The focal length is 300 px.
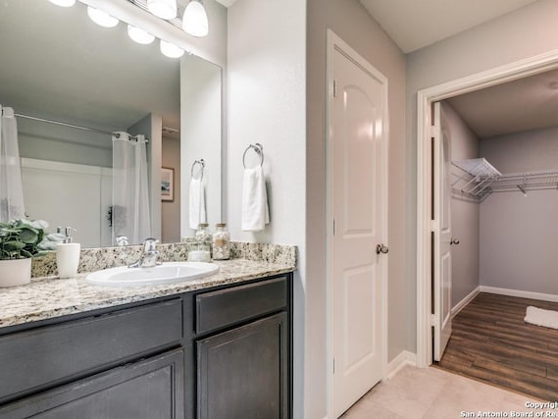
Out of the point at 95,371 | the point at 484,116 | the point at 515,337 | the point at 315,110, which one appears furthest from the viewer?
the point at 484,116

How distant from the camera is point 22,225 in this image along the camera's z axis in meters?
1.01

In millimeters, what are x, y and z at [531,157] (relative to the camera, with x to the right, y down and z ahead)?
(3451, -712, 4196)

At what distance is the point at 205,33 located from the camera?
1.61 m

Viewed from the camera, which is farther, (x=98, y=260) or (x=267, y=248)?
(x=267, y=248)

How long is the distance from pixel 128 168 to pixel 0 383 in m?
1.02

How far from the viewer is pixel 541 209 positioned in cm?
412

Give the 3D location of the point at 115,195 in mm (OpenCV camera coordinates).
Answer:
(-800, -67, 1445)

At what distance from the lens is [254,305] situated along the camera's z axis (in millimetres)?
1301

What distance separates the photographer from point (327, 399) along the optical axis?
1606 mm

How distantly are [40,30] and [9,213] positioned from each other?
0.77 meters

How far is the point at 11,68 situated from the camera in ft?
3.84

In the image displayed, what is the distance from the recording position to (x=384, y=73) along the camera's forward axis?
2121 millimetres

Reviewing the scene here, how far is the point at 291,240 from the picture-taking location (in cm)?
153

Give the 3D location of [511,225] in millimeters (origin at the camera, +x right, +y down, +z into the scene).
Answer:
(3309, 225, 4357)

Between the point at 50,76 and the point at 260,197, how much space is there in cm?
107

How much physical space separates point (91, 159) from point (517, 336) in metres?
3.69

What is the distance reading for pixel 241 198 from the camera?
1781 mm

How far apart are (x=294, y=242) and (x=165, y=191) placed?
0.79 m

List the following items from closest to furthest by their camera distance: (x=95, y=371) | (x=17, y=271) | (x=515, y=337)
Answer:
(x=95, y=371)
(x=17, y=271)
(x=515, y=337)

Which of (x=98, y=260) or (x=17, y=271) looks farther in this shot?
(x=98, y=260)

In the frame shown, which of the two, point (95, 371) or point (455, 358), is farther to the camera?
point (455, 358)

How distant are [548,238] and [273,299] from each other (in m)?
4.48
